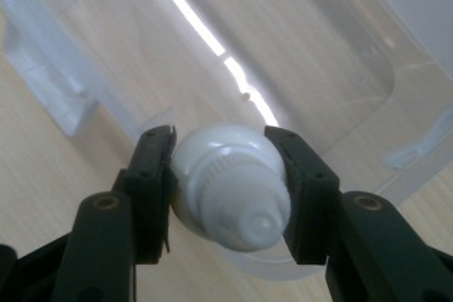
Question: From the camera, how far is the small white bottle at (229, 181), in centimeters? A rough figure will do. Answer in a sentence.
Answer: The small white bottle at (229, 181) is at a depth of 7 centimeters.

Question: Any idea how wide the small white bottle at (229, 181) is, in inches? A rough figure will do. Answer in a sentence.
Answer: The small white bottle at (229, 181) measures 1 inch across.

